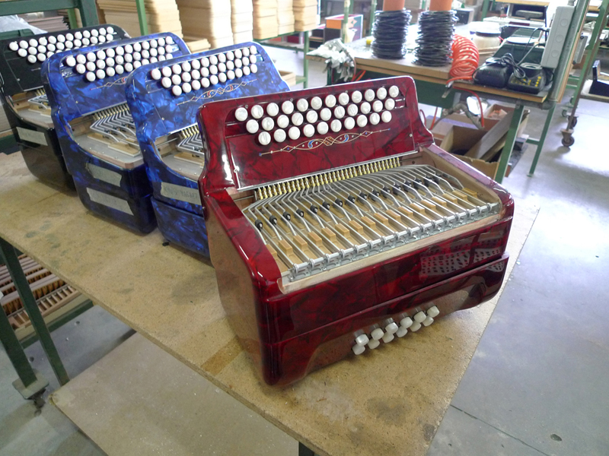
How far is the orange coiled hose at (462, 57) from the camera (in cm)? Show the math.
Opposite edges: (458, 34), (454, 80)
True size ≈ 25.3 cm
Size in pixels = √((458 - 454)² + (80 - 34)²) = 46 px
Focal length ≈ 430 px
Depth = focal length × true size / size in pixels = 430 × 25.3 / 46 = 236.5 cm
